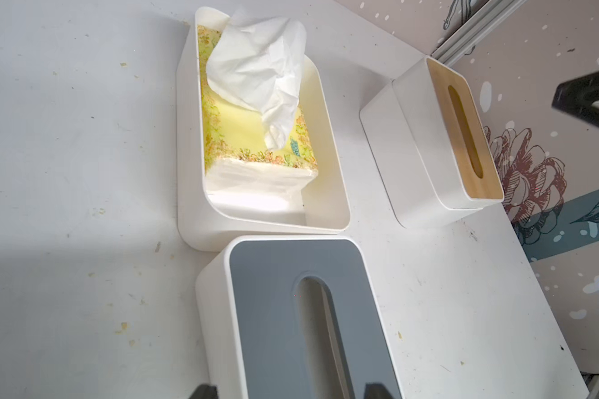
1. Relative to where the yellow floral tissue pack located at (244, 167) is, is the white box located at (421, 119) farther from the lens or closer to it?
farther
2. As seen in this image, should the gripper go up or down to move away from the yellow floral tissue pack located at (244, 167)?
down
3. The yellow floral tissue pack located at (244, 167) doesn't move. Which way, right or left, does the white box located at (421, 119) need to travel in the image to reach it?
left
